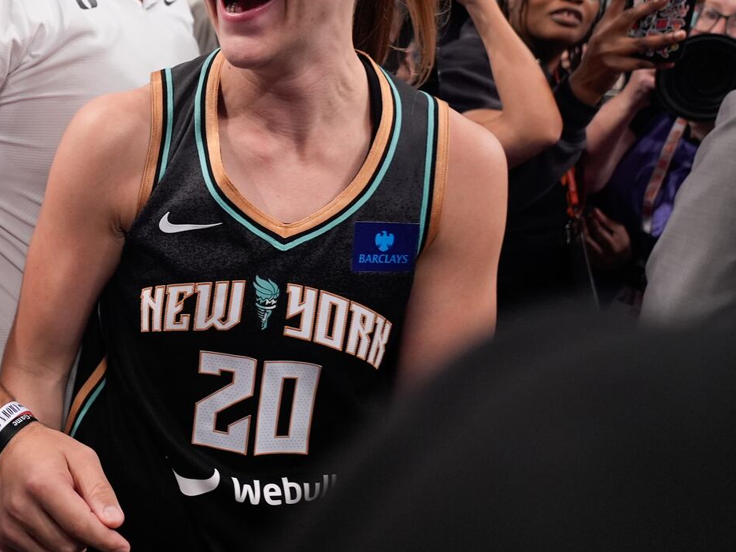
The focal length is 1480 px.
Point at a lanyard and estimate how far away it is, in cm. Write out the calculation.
Position in the image: (660, 172)
Edge pixels: (643, 231), (679, 119)
Size in the image = sqrt((679 - 643)^2 + (231 - 119)^2) = 118 px
Actual size ≈ 18.3 cm
Depth = focal length * actual size / size in the image = 1480 * 18.3 / 118 = 229.5 cm
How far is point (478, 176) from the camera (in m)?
1.518
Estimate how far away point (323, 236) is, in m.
1.465
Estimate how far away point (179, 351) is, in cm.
147.3
